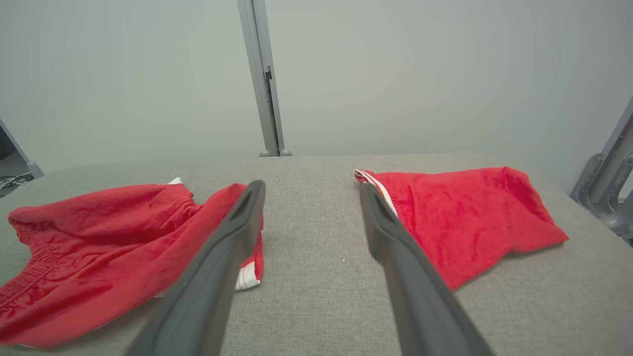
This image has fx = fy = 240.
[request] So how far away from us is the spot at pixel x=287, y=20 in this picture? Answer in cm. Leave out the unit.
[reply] 60.0
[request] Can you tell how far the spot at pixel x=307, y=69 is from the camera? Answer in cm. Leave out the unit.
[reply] 65.7
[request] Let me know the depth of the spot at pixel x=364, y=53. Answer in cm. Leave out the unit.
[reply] 62.0
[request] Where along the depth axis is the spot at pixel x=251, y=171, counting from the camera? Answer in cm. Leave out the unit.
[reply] 44.3
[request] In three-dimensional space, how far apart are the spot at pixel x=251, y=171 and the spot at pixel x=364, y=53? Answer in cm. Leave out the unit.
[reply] 42.9
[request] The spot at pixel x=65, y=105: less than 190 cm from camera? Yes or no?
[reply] yes
